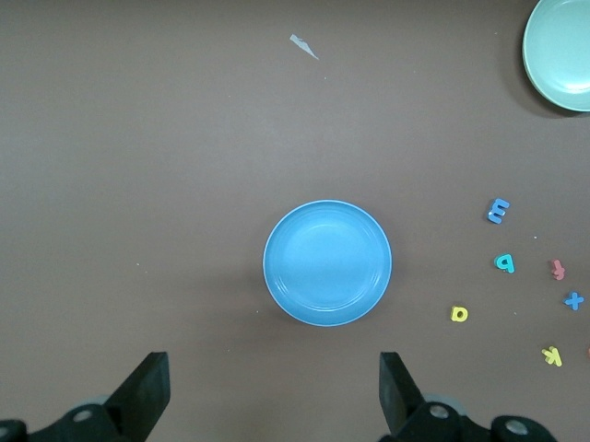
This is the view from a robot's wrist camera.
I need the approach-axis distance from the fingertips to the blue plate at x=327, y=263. 400 mm
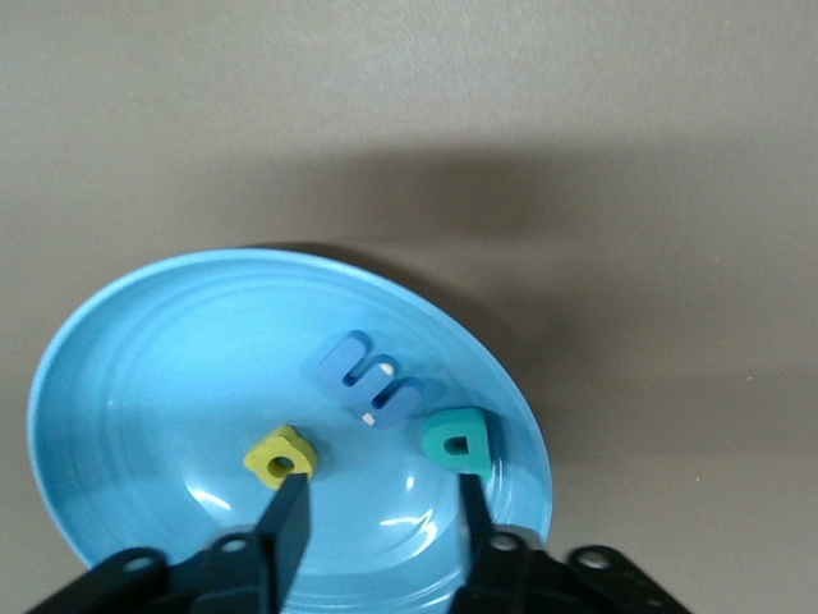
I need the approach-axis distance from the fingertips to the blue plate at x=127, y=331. 19 mm
